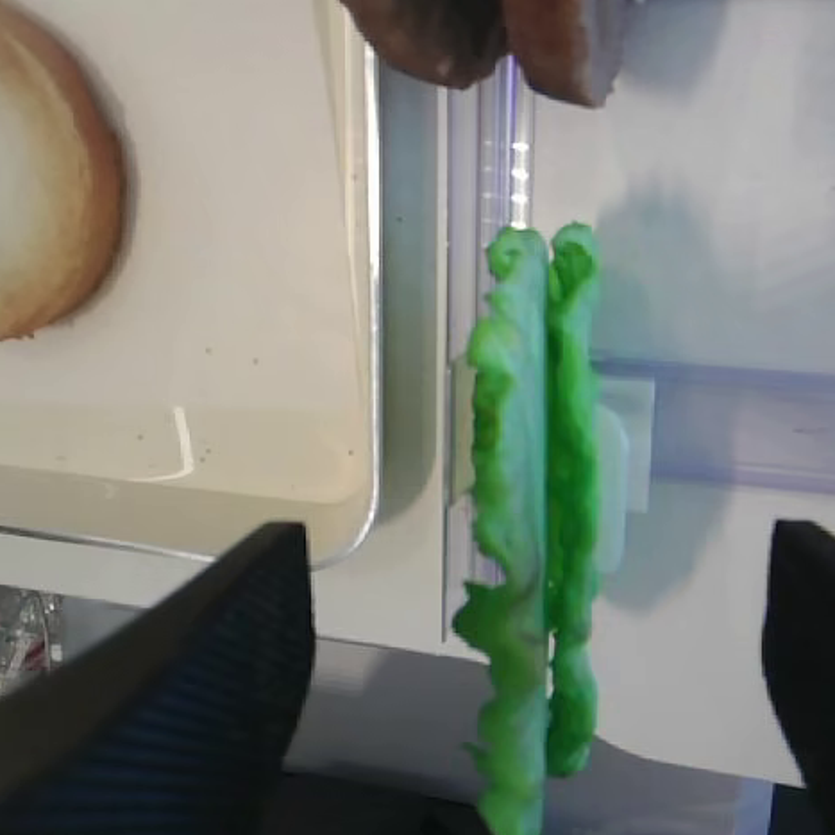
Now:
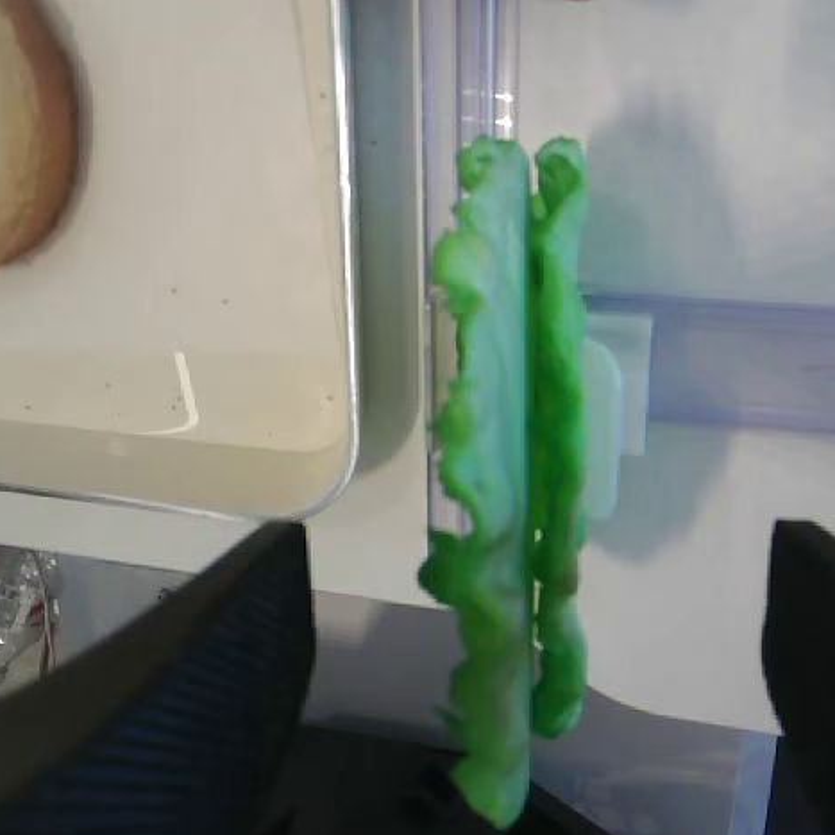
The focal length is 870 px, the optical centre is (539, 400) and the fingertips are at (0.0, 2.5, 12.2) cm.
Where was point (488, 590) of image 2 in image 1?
[514, 636]
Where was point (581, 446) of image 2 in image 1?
[595, 506]
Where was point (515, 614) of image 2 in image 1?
[537, 659]
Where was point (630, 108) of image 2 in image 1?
[635, 191]
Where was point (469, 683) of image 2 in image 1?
[496, 720]
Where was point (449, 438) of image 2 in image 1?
[483, 501]
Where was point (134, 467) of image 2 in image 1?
[156, 515]
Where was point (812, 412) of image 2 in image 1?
[807, 472]
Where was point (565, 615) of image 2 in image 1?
[579, 662]
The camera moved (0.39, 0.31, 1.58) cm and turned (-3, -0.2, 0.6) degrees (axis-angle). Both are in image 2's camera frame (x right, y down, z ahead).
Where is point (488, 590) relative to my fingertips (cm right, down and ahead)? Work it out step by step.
Same point in image 1: (514, 636)
Lens distortion: small
Without the rotation = (514, 636) rotated by (3, 0.2, -0.6) degrees = (520, 588)
Parallax in x = 520 - 488 = 32 px
Pixels from centre = 520 - 539 = -19 px
Depth = (focal length · move right - pixels from centre · move ahead) / parallax = (870 · 0.39 - (-19) · 1.58) / 32 = (339.3 - (-30.02)) / 32 = 369.32 / 32 = 11.5 cm
Right of the camera = (x - centre x) · depth / focal length = (488 - 539) · 11.5 / 870 = -0.7 cm
Down from the camera = (y - centre y) · depth / focal length = (590 - 400) · 11.5 / 870 = 2.5 cm
Offset = (right, down, depth) - fingertips = (-0.7, 2.5, 11.5) - (0.0, 2.5, 12.2) = (-0.7, 0.0, -0.7) cm
Between the fingers? yes
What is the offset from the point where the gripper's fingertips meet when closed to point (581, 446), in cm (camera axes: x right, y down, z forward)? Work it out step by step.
Same point in image 1: (595, 506)
Lens distortion: small
Without the rotation = (595, 506) rotated by (3, 0.2, -0.6) degrees = (599, 459)
Parallax in x = 599 - 581 = 18 px
Pixels from centre = 599 - 539 = 60 px
Depth = (focal length · move right - pixels from centre · move ahead) / parallax = (870 · 0.39 - 60 · 1.58) / 18 = (339.3 - 94.8) / 18 = 244.5 / 18 = 13.6 cm
Right of the camera = (x - centre x) · depth / focal length = (581 - 539) · 13.6 / 870 = 0.7 cm
Down from the camera = (y - centre y) · depth / focal length = (446 - 400) · 13.6 / 870 = 0.7 cm
Offset = (right, down, depth) - fingertips = (0.7, 0.7, 13.6) - (0.0, 2.5, 12.2) = (0.7, -1.8, 1.4) cm
Between the fingers? no
